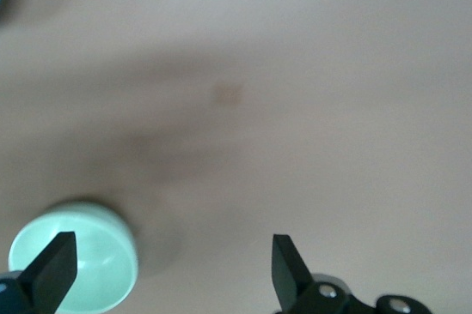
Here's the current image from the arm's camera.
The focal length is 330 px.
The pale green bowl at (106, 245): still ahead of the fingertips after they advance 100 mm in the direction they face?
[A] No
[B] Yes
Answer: B
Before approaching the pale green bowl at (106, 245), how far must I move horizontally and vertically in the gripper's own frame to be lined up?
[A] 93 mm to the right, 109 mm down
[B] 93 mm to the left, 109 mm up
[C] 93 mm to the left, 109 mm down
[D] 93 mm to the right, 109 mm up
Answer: C
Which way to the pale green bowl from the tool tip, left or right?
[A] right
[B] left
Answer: B
